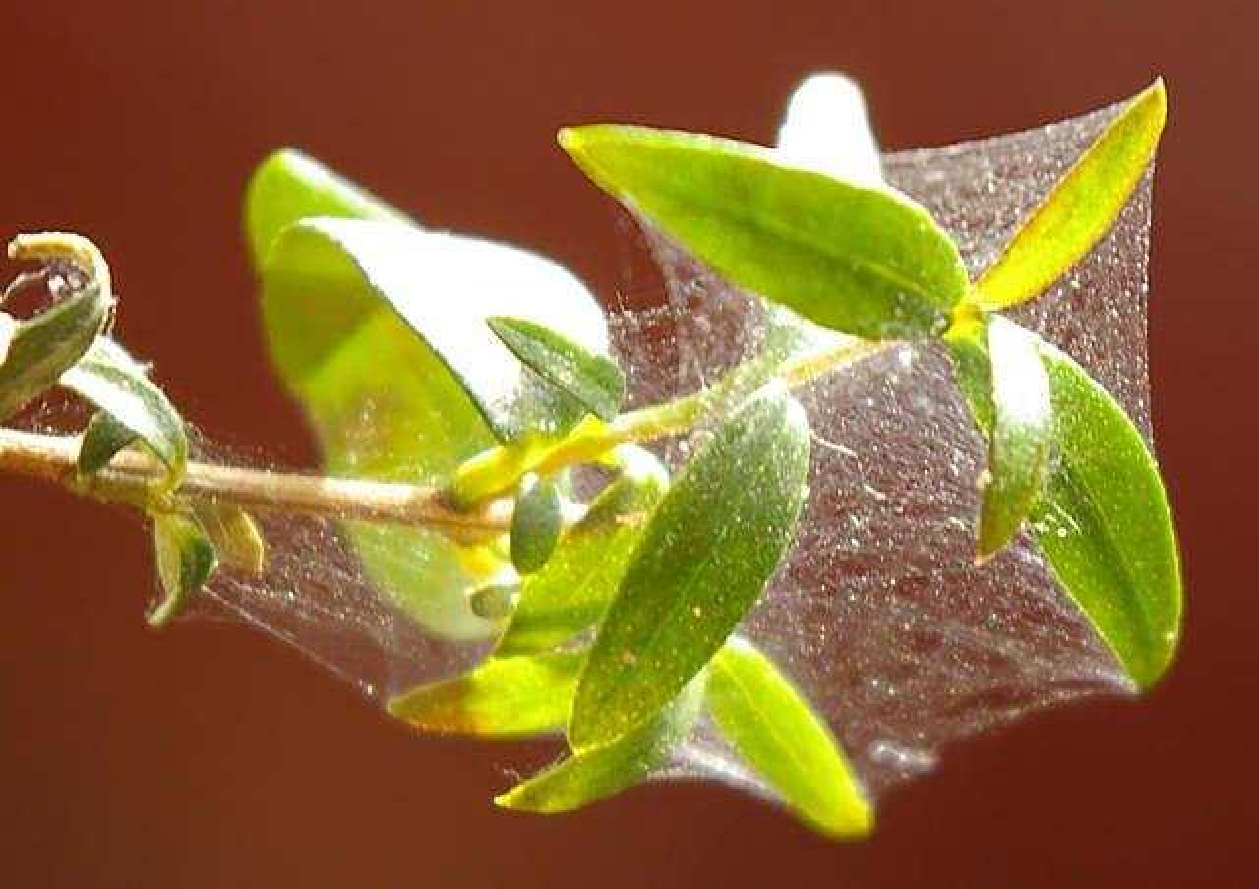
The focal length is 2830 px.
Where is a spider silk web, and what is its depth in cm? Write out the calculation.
Location: (864, 500)
Opposite edges: (195, 610), (1147, 390)
Apparent span = sqrt((1147 - 195)^2 + (610 - 390)^2) = 977 px
Actual span: about 3.3 cm
Depth = focal length * actual span / apparent span = 2830 * 3.3 / 977 = 9.6 cm
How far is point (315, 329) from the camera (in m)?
0.104
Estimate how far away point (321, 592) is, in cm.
9.9
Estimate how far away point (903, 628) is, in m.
0.097
